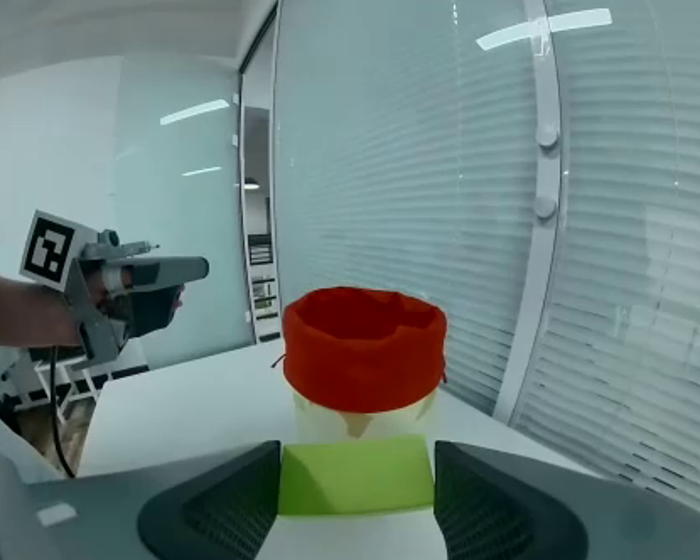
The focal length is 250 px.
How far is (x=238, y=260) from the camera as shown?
6.444 feet

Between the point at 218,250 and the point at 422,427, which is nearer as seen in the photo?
the point at 422,427

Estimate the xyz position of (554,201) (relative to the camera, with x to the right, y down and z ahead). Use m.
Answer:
(0.269, -0.114, 0.283)

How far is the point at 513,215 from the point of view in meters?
0.34

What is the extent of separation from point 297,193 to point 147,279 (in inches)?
31.27

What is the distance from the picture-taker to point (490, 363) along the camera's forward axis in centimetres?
39.1

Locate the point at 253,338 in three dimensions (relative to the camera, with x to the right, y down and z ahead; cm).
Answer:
(-85.5, 49.8, 213.3)

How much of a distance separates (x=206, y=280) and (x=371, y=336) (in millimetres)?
1849

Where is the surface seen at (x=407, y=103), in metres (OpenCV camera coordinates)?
(0.114, -0.371, 0.481)

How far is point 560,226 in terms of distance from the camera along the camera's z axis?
11.23 inches

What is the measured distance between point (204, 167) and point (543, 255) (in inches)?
81.18

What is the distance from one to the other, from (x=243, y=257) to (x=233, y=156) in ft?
2.56

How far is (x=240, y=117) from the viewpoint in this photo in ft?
5.72

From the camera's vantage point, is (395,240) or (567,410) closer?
(567,410)

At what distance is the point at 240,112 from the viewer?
5.706ft

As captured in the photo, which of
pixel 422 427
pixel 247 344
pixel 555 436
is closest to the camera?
pixel 422 427

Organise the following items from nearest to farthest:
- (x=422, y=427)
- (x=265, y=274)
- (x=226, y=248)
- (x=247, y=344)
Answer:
1. (x=422, y=427)
2. (x=226, y=248)
3. (x=247, y=344)
4. (x=265, y=274)

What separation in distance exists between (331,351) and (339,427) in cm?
8.3

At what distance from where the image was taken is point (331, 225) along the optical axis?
30.50 inches

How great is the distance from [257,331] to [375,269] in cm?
183.2

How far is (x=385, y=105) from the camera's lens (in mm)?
531

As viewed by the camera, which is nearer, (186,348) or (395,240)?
(395,240)

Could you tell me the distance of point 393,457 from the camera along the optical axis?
0.08 m
